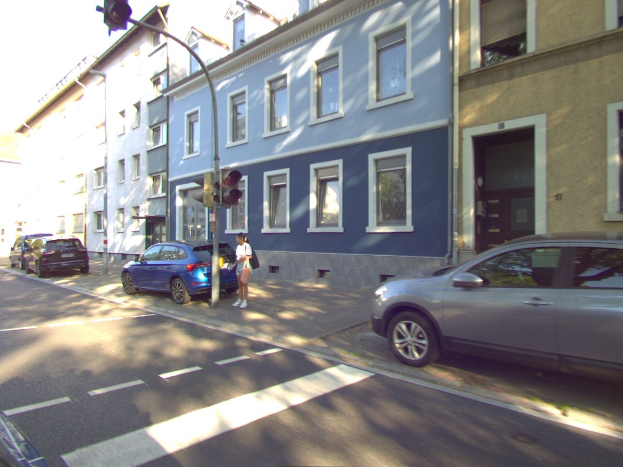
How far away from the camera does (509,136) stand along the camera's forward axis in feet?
29.6

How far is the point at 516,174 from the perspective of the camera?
905 centimetres

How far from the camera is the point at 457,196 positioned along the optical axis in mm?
8948

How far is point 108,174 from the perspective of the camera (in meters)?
23.7

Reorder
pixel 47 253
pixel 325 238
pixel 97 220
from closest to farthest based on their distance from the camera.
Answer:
1. pixel 325 238
2. pixel 47 253
3. pixel 97 220

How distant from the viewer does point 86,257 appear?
16.7 meters

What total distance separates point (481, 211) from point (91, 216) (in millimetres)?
24948

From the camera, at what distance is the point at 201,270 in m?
9.05

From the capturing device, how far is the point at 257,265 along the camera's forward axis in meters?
8.54

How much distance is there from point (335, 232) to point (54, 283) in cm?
1110

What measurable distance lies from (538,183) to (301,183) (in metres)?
6.74

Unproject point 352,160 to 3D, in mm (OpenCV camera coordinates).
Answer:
(1165, -2018, 11083)

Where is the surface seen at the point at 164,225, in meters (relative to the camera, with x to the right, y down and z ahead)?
(-7.31, -0.37, 19.31)

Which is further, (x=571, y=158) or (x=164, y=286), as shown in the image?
(x=164, y=286)

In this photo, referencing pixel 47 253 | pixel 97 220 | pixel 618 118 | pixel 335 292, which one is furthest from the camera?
pixel 97 220

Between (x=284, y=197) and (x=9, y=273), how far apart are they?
1562cm

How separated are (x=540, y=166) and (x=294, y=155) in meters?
7.13

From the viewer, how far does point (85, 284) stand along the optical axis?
14.0 meters

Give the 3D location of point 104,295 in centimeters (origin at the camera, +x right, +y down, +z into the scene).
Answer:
(-606, 177, 1142)

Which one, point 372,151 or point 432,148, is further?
point 372,151

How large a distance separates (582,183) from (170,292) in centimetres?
914

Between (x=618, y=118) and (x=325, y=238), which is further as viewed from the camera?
(x=325, y=238)

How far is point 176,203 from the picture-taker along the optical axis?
1792 cm
